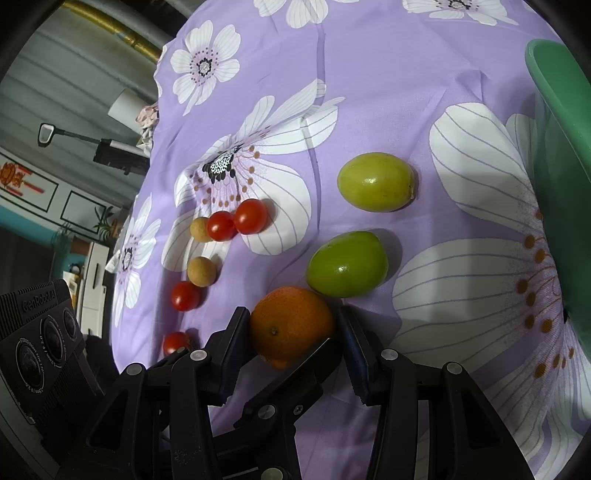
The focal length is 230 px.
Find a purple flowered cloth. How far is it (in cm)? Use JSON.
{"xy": [273, 92], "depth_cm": 24.9}
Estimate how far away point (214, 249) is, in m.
0.210
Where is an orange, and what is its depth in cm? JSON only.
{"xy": [292, 317], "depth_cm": 10.1}
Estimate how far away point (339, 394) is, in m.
0.109
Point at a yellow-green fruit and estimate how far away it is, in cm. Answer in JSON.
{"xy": [374, 182], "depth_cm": 11.0}
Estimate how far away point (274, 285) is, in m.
0.158
